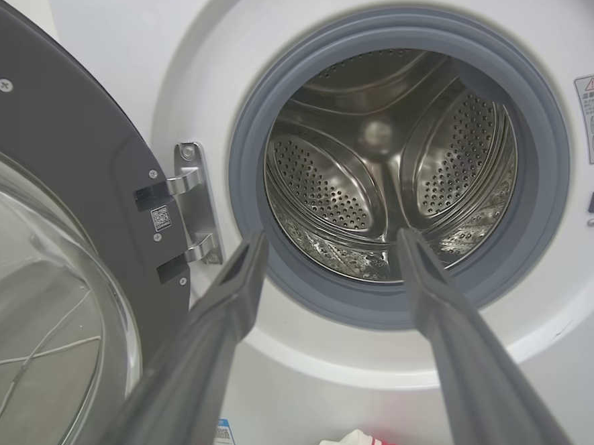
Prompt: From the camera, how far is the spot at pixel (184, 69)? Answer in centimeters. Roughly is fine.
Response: Estimated at 31 cm.

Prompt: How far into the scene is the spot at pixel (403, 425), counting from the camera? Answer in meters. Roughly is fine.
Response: Close to 0.44 m.

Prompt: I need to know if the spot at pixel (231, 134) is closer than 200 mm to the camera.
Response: Nope.

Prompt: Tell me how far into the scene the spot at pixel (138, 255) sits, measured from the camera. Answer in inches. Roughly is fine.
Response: It's roughly 12 in from the lens.

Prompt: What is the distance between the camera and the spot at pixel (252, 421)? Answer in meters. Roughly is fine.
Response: Roughly 0.50 m from the viewpoint.

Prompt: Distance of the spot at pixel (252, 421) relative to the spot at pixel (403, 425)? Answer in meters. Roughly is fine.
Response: Close to 0.22 m.

